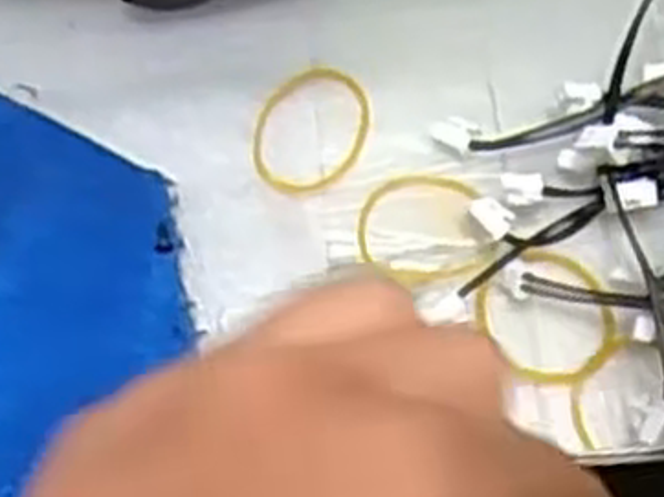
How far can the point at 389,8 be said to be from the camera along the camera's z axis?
334mm

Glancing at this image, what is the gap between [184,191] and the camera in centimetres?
31.1

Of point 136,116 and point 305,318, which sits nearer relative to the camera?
point 305,318

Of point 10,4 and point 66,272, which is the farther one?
point 10,4

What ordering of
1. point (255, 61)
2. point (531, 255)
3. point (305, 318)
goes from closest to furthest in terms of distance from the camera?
point (305, 318) < point (531, 255) < point (255, 61)

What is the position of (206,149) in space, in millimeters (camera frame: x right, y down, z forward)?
(-29, -23, 316)

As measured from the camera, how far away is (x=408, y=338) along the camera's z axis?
0.210 meters

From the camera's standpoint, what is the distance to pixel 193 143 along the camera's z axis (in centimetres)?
31.7

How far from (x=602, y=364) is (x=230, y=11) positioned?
0.126 meters

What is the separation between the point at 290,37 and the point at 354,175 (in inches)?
1.67

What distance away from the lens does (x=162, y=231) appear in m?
0.303

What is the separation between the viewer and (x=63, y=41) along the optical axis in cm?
33.3

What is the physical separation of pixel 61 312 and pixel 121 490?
0.378 feet

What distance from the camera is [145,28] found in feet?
1.101

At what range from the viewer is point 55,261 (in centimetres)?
30.1

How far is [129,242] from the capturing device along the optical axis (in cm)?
30.2

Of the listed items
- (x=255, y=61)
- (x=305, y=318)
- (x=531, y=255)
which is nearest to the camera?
(x=305, y=318)

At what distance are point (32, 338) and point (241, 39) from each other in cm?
9.0

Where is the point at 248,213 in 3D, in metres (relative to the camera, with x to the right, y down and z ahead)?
(-0.019, -0.008, 0.309)

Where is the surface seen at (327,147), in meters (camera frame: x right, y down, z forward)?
(-0.001, -0.023, 0.316)

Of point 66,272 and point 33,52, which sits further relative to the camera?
point 33,52

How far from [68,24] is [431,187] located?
9.9 centimetres

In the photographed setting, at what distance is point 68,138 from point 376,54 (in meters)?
0.076
